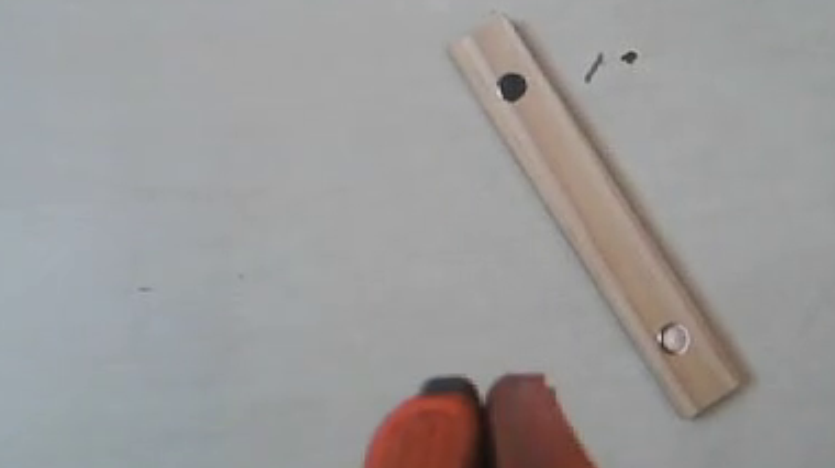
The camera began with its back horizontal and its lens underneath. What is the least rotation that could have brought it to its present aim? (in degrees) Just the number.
6
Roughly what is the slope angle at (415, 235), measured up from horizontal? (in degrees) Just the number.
0
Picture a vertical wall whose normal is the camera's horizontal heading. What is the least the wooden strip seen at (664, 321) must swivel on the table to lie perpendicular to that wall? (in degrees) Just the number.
27
